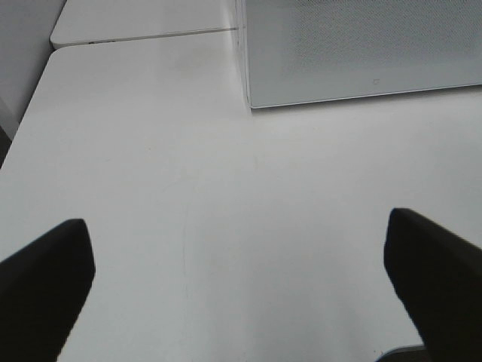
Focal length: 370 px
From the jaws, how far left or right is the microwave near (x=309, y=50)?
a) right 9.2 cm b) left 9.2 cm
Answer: a
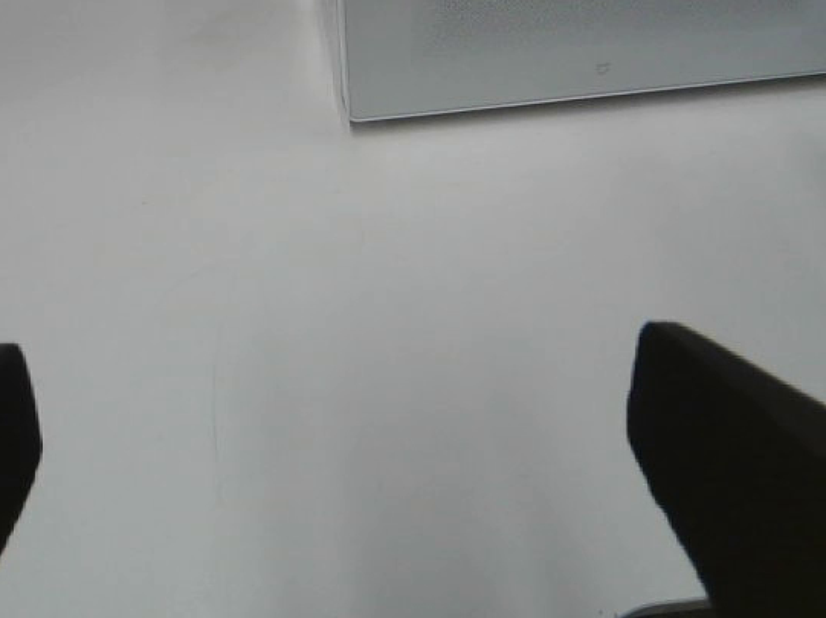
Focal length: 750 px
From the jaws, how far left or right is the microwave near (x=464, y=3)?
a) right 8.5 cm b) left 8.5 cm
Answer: a
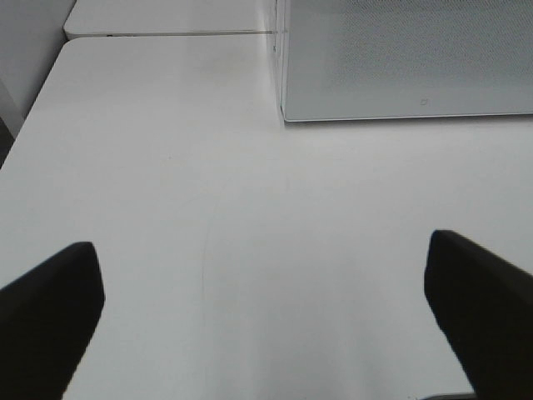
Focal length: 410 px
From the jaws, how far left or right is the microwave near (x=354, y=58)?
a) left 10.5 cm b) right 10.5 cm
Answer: b
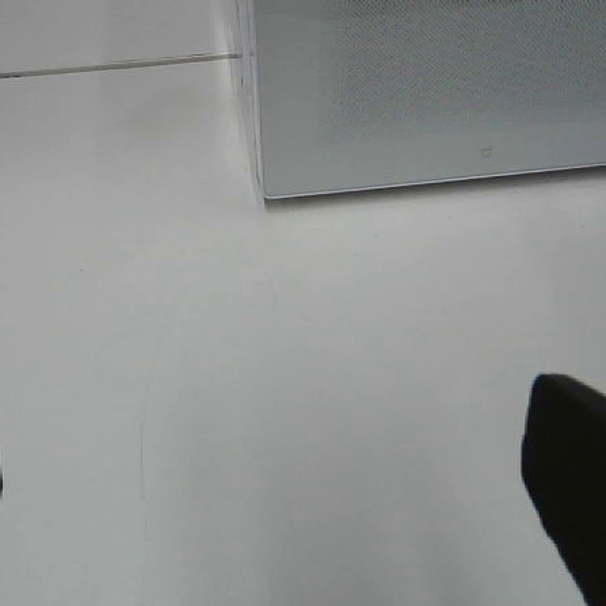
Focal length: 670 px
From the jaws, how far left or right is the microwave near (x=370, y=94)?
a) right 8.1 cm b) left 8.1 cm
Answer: a
